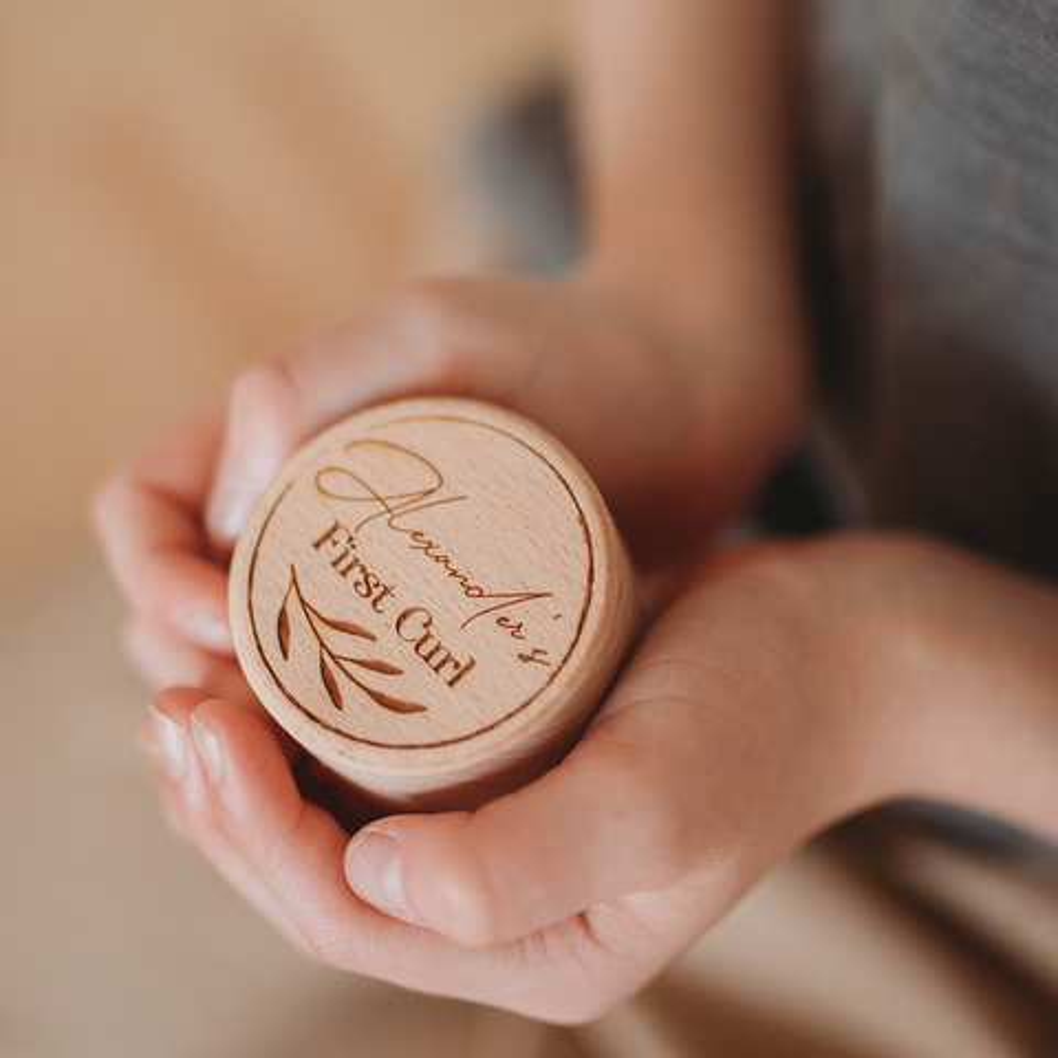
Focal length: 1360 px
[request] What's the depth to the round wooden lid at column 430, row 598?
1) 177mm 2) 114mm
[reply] 1)
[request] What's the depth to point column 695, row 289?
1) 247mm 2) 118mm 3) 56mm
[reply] 1)
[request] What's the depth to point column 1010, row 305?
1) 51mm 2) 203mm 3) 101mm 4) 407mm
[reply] 2)
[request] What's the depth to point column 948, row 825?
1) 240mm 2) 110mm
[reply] 1)
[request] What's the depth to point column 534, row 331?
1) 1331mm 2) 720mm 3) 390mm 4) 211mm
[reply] 4)
